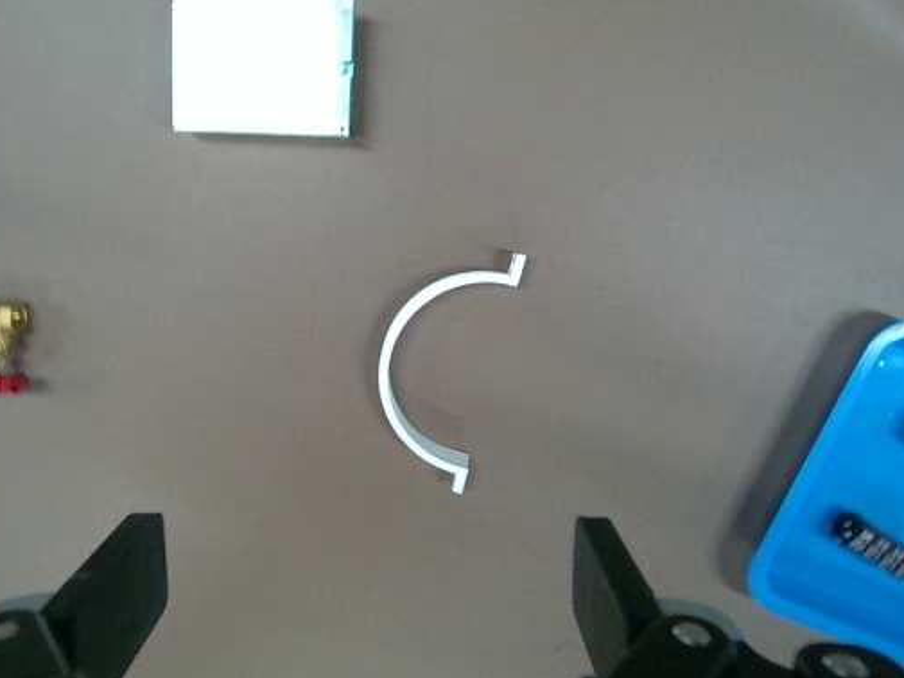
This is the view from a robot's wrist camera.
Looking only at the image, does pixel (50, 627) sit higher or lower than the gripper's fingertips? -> lower
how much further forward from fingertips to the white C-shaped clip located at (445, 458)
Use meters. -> roughly 0.394 metres
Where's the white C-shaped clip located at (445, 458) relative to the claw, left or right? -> right
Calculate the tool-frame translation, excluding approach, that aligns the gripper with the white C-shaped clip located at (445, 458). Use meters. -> 0.036 metres right, then 0.109 metres down
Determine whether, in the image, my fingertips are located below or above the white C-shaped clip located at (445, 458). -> below
